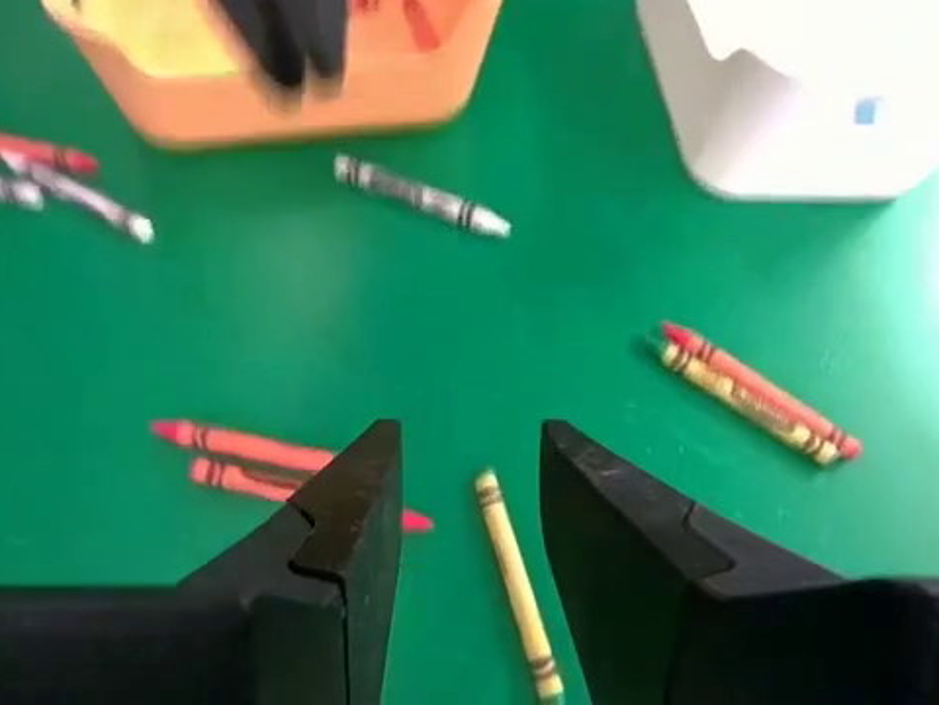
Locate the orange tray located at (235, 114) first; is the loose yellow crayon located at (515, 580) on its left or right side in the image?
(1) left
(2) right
2
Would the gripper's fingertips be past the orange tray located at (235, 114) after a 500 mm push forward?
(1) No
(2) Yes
2
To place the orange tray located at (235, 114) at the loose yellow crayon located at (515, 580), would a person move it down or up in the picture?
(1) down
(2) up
1
